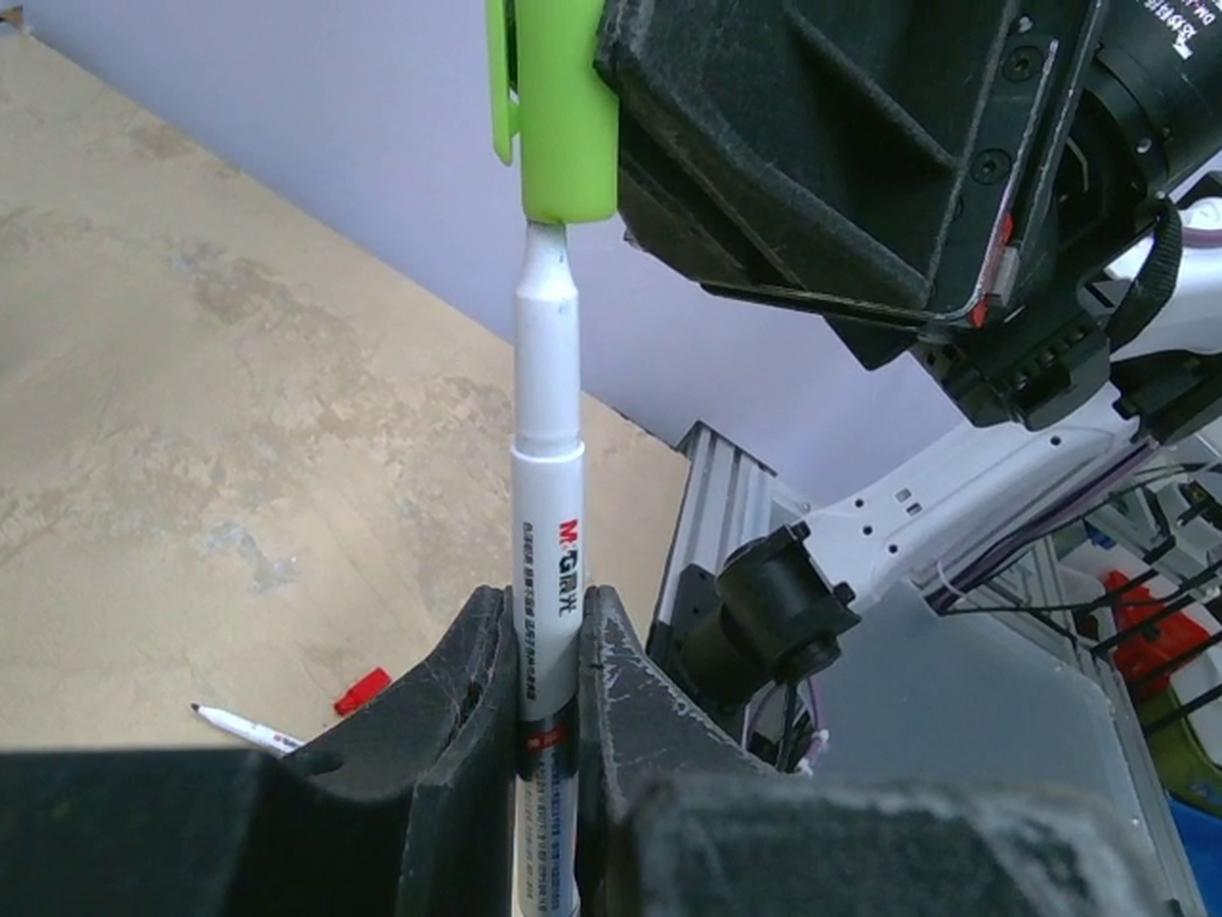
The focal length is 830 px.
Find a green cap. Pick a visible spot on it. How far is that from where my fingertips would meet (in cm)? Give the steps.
Where the fingertips would meet: at (556, 600), depth ~ 14.8 cm
Green cap: at (560, 113), depth ~ 8.8 cm
Ahead = object depth - fingertip depth = 8.8 - 14.8 = -6.0 cm
Right of the fingertips ~ 0.3 cm
Down from the fingertips ~ -6.2 cm
Distance = sqrt(ahead**2 + right**2 + down**2) = sqrt((-6.0)**2 + 0.3**2 + (-6.2)**2) = 8.6 cm
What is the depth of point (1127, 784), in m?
0.820
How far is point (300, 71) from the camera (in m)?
0.707
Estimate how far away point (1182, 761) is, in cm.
204.5
